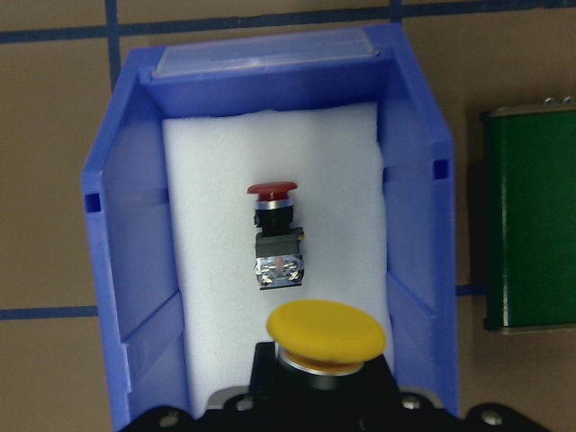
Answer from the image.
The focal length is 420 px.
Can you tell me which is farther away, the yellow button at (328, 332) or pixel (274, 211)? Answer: Pixel (274, 211) is the farther one.
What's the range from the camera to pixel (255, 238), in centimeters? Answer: Looks like 30.7 centimeters.
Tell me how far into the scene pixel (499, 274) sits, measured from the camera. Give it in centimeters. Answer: Looks like 30.3 centimeters.
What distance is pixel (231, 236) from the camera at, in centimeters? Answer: 33.1 centimeters.
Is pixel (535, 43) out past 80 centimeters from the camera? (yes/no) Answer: no
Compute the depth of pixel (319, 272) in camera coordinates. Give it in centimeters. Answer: About 33.5 centimeters from the camera.
